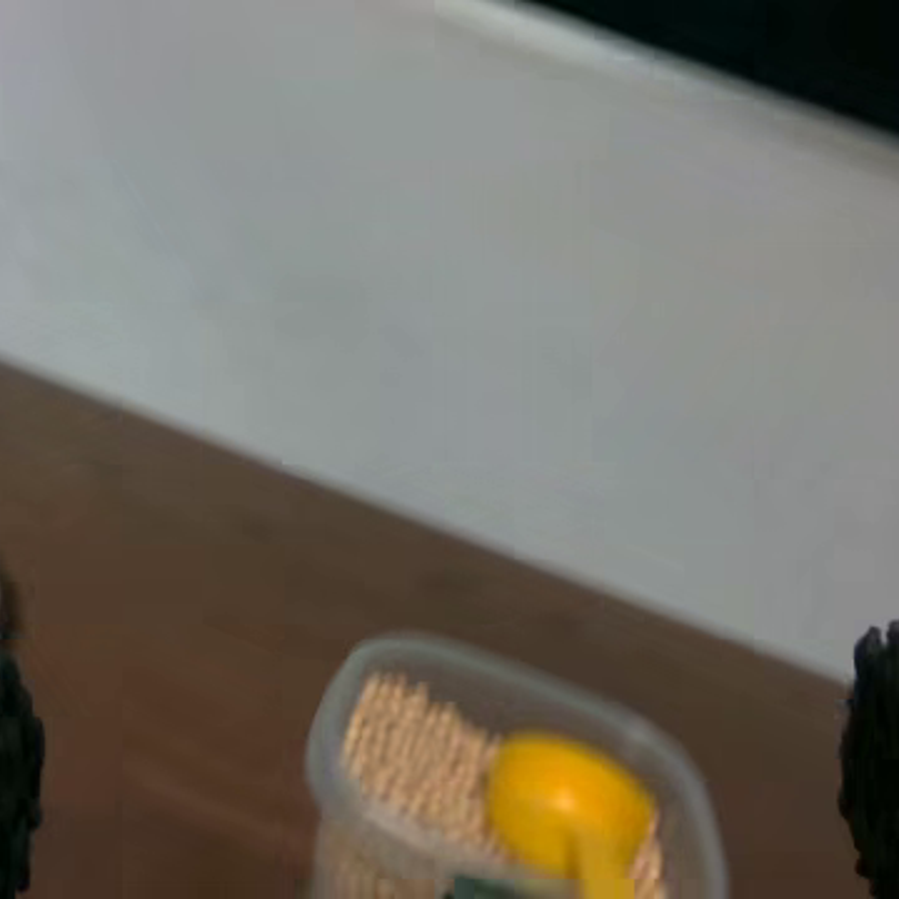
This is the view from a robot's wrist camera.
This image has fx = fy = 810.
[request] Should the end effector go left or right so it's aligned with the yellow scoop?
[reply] right
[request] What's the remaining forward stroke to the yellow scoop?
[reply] about 149 millimetres
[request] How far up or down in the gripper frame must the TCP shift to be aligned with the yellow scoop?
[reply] down: 180 millimetres
